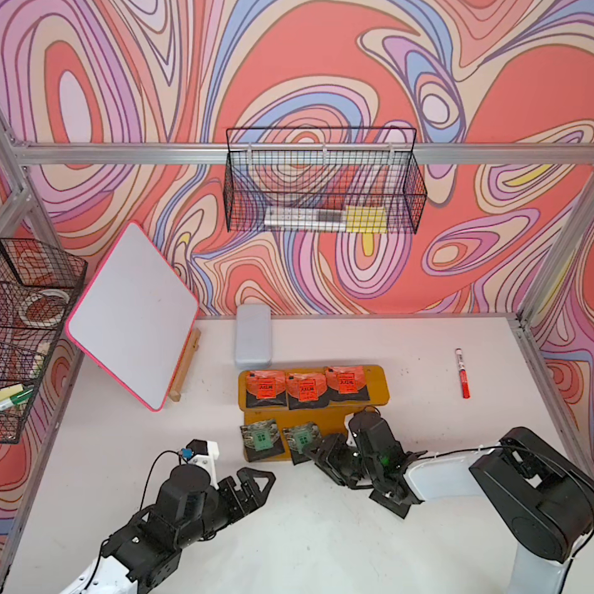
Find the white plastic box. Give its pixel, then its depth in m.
(254, 321), 1.193 m
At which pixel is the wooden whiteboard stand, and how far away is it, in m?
(186, 368), 1.054 m
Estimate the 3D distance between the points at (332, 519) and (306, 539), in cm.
6.3
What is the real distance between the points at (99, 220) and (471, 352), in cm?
93.9
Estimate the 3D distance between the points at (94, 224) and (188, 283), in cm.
25.5
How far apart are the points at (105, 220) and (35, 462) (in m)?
0.562
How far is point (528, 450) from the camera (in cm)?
54.0
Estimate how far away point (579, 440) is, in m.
1.044
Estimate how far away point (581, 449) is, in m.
1.028
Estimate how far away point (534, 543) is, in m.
0.507
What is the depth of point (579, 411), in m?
1.051
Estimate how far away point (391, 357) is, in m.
1.142
